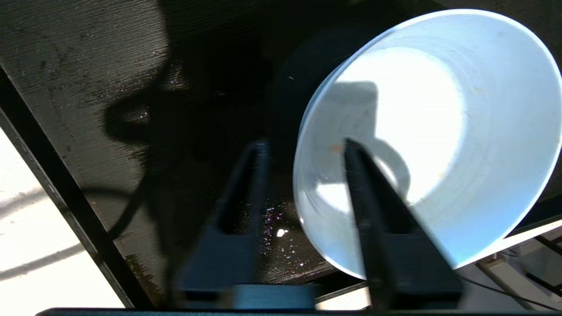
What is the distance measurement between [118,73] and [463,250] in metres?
0.188

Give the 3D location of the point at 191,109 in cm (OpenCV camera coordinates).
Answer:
(-4.5, -2.8, 15.0)

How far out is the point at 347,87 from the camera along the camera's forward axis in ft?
0.478

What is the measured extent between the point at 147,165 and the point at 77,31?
0.070 meters

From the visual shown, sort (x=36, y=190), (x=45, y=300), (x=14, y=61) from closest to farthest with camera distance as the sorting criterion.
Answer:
(x=14, y=61)
(x=36, y=190)
(x=45, y=300)

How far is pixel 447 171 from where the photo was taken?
0.510 feet

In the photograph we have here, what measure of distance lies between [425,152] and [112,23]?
6.64 inches

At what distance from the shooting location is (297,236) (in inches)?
7.34

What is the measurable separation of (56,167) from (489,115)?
0.217 metres

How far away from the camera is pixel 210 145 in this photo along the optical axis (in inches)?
6.19

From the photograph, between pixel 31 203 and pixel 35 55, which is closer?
pixel 35 55

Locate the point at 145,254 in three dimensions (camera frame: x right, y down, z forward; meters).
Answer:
(-0.080, 0.055, 0.173)

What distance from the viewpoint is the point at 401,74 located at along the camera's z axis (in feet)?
0.462

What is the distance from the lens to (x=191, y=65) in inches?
5.62

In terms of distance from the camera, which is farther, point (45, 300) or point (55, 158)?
point (45, 300)

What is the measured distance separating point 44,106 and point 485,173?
0.220 meters

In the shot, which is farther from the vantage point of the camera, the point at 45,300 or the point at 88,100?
the point at 45,300

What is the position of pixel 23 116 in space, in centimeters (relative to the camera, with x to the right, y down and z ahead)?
(-12.1, -2.2, 13.7)

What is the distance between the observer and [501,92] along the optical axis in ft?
0.423

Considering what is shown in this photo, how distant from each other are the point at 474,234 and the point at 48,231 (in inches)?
9.08

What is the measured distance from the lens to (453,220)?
0.480ft

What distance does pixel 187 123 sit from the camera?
0.498 ft

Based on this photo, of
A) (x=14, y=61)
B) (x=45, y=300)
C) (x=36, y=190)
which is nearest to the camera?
(x=14, y=61)
